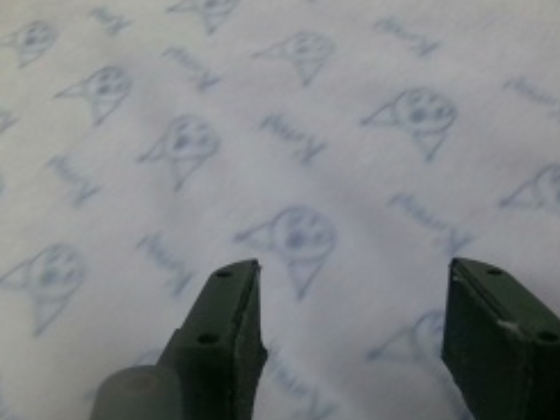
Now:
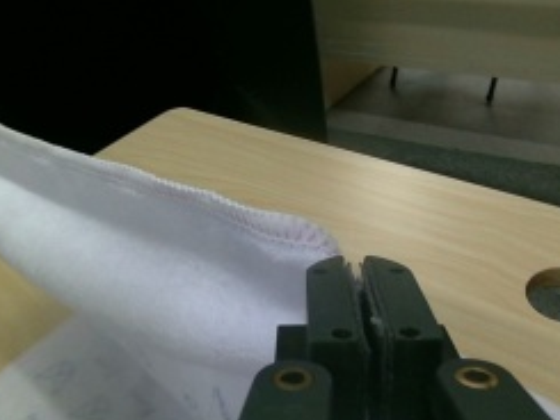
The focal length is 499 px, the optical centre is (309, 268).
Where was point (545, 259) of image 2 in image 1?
out of view
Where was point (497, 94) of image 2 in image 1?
out of view
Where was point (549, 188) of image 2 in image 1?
out of view
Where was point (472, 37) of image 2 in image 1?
out of view
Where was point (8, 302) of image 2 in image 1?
out of view
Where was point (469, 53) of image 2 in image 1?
out of view
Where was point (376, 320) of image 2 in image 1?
on the gripper
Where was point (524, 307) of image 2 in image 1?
out of view
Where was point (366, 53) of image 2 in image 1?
out of view
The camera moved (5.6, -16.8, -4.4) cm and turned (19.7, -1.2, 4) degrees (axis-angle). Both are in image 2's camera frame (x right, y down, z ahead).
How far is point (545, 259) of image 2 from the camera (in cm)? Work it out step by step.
Same point in image 1: out of view, so can't triangulate
Depth by eye ≈ 35.2 cm
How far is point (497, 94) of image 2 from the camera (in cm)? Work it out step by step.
Same point in image 1: out of view, so can't triangulate
Depth by eye ≈ 177.6 cm
